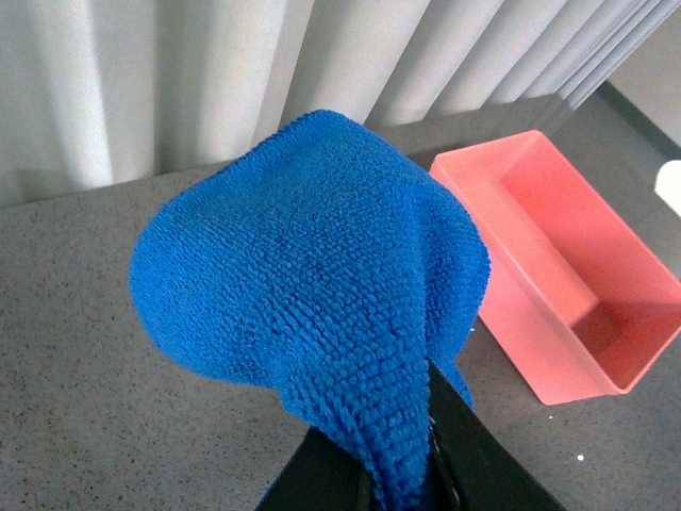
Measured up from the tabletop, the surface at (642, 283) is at seventy-eight millimetres.
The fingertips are three hundred eleven millimetres off the tabletop.
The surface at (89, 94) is one hundred nineteen millimetres above the tabletop.
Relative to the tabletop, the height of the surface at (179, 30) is one hundred fifty-six millimetres.
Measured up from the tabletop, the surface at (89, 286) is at zero millimetres.
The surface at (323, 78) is ninety-four millimetres above the tabletop.
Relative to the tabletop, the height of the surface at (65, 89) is one hundred thirteen millimetres.
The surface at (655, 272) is one hundred one millimetres above the tabletop.
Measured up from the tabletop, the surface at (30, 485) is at zero millimetres.
